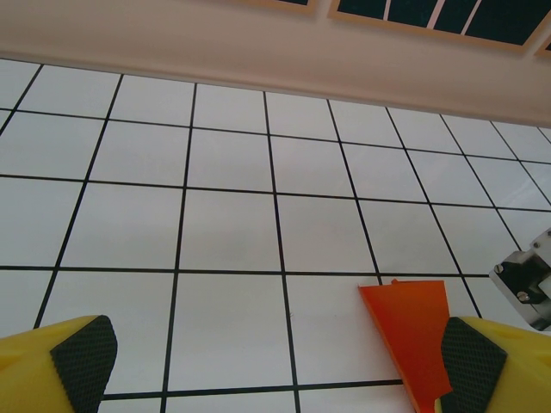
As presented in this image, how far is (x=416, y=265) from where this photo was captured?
36.4 cm

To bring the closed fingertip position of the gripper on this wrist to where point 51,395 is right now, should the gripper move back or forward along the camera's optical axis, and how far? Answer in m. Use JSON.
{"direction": "back", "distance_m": 0.024}

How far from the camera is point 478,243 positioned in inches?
15.88

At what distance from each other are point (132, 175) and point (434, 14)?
18.30 inches

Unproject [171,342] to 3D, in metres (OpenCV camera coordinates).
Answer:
(-0.082, 0.107, 0.271)

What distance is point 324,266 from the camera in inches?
13.46

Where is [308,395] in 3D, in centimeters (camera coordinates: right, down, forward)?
(2.7, 14.7, 26.6)

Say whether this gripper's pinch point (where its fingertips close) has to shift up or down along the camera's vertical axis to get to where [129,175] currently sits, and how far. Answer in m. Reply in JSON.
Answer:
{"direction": "up", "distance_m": 0.069}

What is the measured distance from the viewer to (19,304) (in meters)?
0.266

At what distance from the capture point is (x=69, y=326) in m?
0.083

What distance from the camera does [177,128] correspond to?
424 mm

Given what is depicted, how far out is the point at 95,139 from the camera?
1.266ft

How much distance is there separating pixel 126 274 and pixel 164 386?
0.100 metres

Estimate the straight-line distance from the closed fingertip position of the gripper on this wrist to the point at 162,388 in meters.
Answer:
0.203

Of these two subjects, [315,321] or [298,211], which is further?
[298,211]

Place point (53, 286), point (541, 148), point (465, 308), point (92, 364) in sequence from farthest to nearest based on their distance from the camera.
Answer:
point (541, 148), point (465, 308), point (53, 286), point (92, 364)

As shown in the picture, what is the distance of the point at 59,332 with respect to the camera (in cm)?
8.0

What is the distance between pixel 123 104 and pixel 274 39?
229 millimetres

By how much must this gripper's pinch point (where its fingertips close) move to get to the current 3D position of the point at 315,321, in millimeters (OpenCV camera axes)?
(36, 67, 211)

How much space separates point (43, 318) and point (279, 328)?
18.8 cm

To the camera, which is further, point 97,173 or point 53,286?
point 97,173

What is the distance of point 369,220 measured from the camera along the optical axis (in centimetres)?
39.1

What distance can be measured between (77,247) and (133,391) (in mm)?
137

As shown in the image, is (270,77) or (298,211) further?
(270,77)

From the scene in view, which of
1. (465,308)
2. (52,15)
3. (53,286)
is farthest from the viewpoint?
(52,15)

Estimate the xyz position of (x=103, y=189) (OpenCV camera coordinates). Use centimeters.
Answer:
(-17.4, -1.9, 34.7)

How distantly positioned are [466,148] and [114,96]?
0.512m
